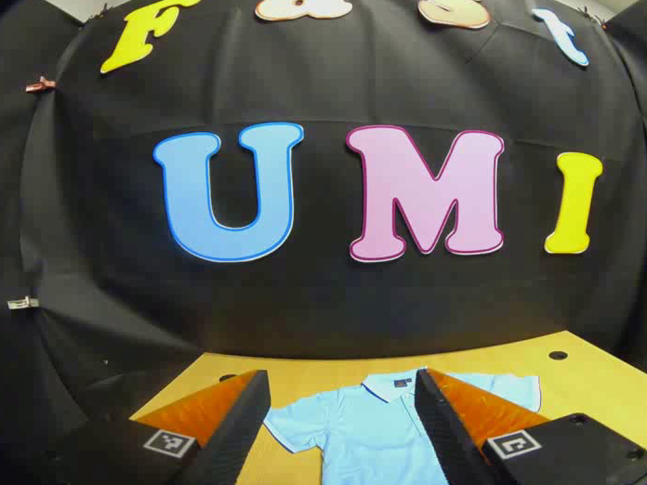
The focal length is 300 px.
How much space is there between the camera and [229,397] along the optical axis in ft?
0.381

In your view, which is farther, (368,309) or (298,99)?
(368,309)

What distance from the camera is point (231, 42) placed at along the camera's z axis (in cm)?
55.2

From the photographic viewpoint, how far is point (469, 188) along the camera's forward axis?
572 mm

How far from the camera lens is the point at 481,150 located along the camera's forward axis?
559 mm

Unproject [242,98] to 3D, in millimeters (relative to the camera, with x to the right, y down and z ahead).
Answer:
(-183, -349, 566)

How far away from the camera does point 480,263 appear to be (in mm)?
616

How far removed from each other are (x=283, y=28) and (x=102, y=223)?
2.283 ft

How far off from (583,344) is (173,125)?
1252 mm

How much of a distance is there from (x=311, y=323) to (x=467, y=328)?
1.284ft

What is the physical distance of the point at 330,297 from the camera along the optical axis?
2.135ft

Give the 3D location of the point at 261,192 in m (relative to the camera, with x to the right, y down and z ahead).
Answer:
(-0.124, -0.112, 0.585)

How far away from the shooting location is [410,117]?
1.836 ft

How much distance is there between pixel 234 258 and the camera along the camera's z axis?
1.993ft

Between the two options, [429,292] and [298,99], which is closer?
[298,99]

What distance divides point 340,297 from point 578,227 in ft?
2.148

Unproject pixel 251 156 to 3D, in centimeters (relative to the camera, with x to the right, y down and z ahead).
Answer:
(-14.9, -19.6, 57.8)

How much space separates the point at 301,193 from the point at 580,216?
708mm

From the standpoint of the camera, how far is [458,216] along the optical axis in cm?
58.5

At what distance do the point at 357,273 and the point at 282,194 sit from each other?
0.790 feet
